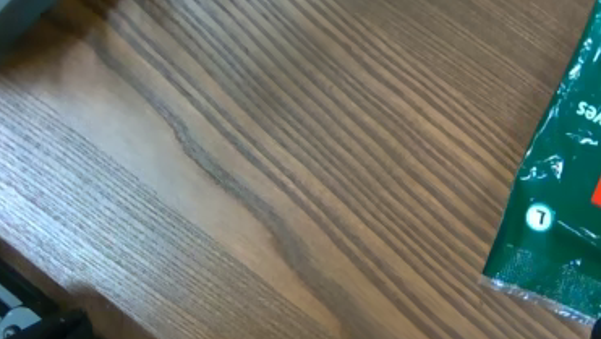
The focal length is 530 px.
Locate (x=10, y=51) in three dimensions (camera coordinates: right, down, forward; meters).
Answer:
(-0.164, -0.068, 0.312)

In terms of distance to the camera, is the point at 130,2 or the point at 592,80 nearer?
the point at 592,80

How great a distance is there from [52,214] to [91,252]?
0.031 metres

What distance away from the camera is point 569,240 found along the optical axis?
27.0 centimetres

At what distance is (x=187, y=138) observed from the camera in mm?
307

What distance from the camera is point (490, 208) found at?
0.290 m

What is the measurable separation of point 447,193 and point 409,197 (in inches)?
0.87

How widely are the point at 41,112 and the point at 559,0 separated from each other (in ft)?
1.001

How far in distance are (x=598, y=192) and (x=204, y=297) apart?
225 mm

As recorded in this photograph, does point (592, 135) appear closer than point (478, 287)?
Yes

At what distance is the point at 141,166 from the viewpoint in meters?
0.309

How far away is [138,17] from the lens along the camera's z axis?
30.9cm

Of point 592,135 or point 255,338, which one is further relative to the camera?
point 255,338

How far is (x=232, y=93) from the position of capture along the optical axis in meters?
0.304

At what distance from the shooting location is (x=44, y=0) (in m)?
0.293

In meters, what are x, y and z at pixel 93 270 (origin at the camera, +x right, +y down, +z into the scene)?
(-0.116, 0.056, 0.312)

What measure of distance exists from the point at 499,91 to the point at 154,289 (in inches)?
8.88

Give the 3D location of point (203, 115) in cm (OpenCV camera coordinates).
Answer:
(-5.4, -3.1, 30.6)

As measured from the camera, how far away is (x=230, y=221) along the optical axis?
30.4cm

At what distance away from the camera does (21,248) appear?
0.316 meters

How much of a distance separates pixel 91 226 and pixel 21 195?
0.044 meters
